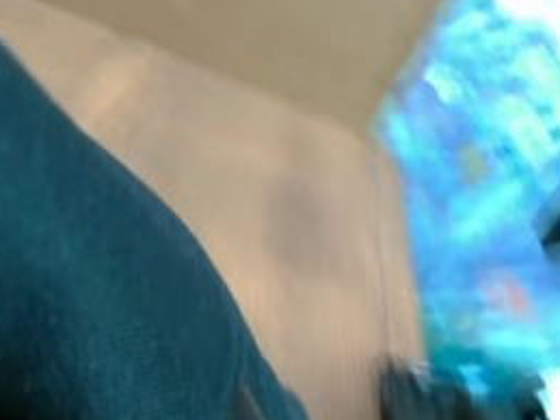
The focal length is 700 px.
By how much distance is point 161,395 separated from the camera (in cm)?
7.7

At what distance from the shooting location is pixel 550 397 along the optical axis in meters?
0.522

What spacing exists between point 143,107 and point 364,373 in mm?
402

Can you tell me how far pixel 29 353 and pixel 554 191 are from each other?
1.112 m

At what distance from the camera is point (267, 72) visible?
978 mm

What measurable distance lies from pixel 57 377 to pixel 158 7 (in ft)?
2.954

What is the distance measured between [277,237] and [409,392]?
0.706ft

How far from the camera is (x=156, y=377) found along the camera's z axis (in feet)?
0.256

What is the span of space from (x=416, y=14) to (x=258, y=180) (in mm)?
298

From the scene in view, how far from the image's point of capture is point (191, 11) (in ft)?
3.006

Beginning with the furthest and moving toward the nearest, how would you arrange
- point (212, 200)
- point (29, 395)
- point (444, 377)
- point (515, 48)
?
point (515, 48) > point (212, 200) > point (444, 377) > point (29, 395)

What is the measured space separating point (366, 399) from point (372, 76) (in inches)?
18.09

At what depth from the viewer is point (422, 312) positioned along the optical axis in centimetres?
82.4

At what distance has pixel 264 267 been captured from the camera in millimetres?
758

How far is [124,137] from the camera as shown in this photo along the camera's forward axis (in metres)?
0.800

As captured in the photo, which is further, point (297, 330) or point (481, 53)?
point (481, 53)

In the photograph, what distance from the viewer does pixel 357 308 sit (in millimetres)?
778

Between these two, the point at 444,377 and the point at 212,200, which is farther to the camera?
the point at 212,200

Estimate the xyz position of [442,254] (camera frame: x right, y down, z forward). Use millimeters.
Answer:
(250, 68, 1182)

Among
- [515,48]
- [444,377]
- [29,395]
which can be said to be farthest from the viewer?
[515,48]

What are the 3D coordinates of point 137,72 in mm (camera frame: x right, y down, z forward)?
(-188, -180, 898)

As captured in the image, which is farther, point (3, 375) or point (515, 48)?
point (515, 48)

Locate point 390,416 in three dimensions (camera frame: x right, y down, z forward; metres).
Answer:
(0.094, 0.183, 0.663)
